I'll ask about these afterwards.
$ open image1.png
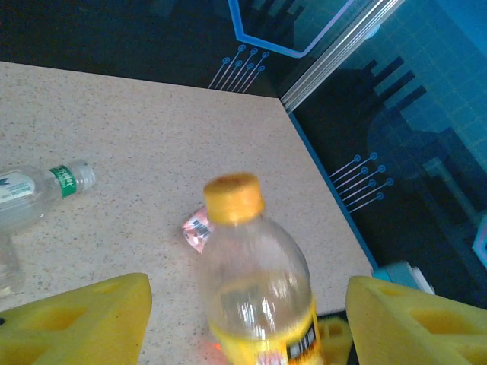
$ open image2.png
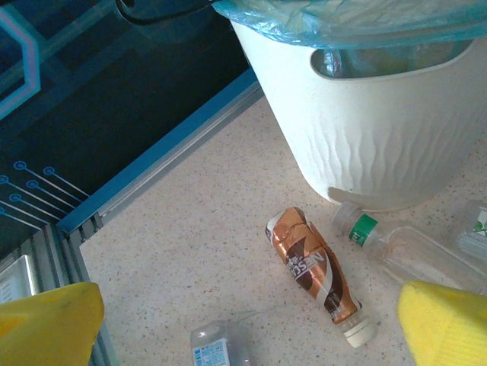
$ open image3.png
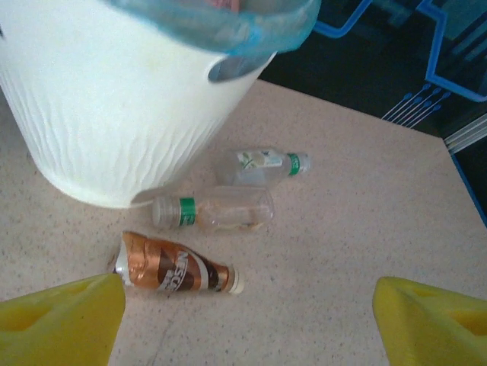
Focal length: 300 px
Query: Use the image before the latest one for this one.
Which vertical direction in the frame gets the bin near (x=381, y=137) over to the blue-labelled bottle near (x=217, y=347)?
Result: down
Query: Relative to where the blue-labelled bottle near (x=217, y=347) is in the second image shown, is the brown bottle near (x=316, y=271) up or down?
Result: up
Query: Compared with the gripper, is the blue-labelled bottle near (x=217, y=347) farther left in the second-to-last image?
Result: yep
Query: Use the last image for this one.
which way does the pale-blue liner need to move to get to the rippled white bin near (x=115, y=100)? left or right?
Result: left
